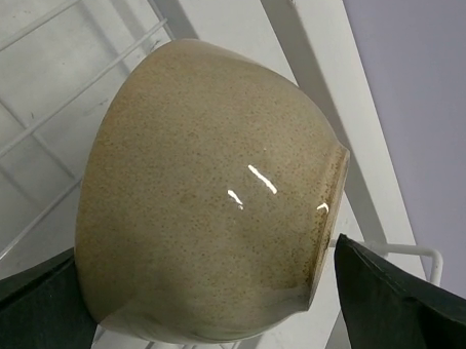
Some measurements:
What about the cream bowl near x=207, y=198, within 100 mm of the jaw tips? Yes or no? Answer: Yes.
